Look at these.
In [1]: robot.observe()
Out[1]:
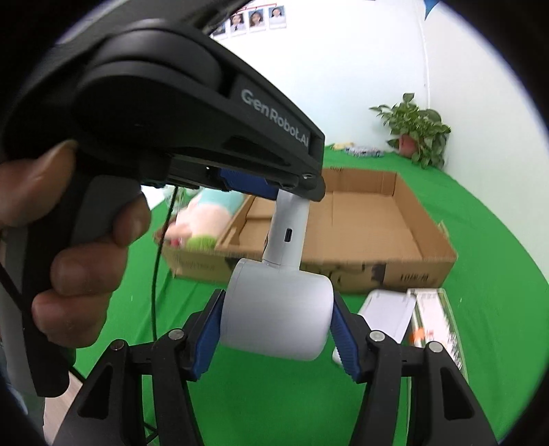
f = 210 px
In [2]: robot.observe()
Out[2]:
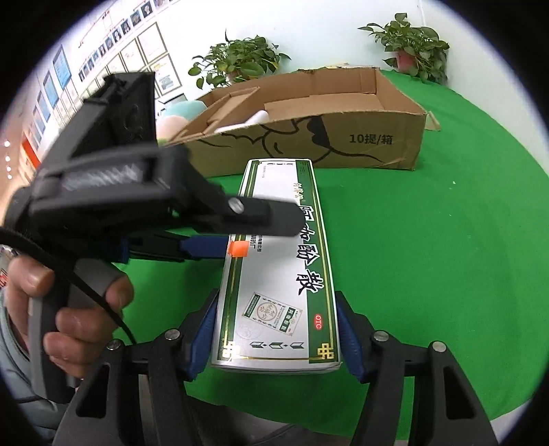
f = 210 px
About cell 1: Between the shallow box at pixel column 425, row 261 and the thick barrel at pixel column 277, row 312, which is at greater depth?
The shallow box is the more distant one.
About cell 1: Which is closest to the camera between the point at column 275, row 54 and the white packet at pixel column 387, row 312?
I'd say the white packet at pixel column 387, row 312.
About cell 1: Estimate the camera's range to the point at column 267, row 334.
It's roughly 0.10 meters from the lens.
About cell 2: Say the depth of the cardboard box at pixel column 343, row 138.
About 0.19 meters.
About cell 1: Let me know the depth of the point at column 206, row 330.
Looks like 0.08 meters.
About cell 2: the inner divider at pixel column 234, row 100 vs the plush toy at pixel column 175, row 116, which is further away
The inner divider is more distant.
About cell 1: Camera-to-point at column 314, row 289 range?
0.11 meters or so.
